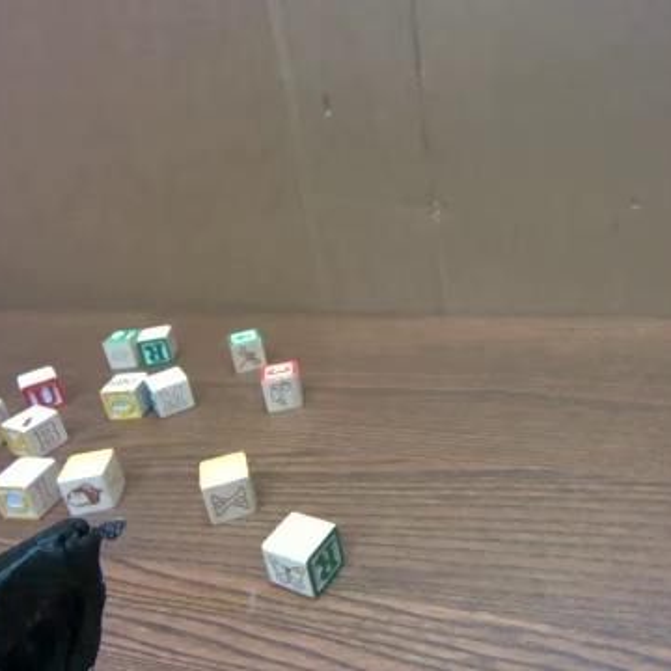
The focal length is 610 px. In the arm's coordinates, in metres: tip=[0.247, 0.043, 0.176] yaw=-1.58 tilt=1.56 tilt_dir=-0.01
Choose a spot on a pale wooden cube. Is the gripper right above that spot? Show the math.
Pale wooden cube: at (302, 547)
Spot straight below the gripper: below the image
Error right in the image ~ -0.079 m
Error up in the image ~ 0.168 m
Image right, in the arm's axes = (cos(yaw), sin(yaw)) = (cos(-1.58), sin(-1.58)) = (-0.009, -1.000)
Image up, in the arm's axes = (-sin(yaw), cos(yaw)) = (1.000, -0.009)
Move = error right * image right + error up * image up = -0.079 * (-0.009, -1.000) + 0.168 * (1.000, -0.009) = (0.169, 0.077) m
Goal = tip + move = (0.247, 0.043) + (0.169, 0.077) = (0.416, 0.120) m
Distance to move = sqrt(0.169**2 + 0.077**2) = 0.186 m
Lined up (within 0.02 m)? 0.186 >= 0.02, so no
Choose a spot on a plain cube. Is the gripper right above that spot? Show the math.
Plain cube: at (92, 483)
Spot straight below the gripper: below the image
Error right in the image ~ -0.238 m
Error up in the image ~ 0.248 m
Image right, in the arm's axes = (cos(yaw), sin(yaw)) = (cos(-1.58), sin(-1.58)) = (-0.009, -1.000)
Image up, in the arm's axes = (-sin(yaw), cos(yaw)) = (1.000, -0.009)
Move = error right * image right + error up * image up = -0.238 * (-0.009, -1.000) + 0.248 * (1.000, -0.009) = (0.250, 0.236) m
Goal = tip + move = (0.247, 0.043) + (0.250, 0.236) = (0.497, 0.279) m
Distance to move = sqrt(0.250**2 + 0.236**2) = 0.344 m
Lined up (within 0.02 m)? 0.344 >= 0.02, so no
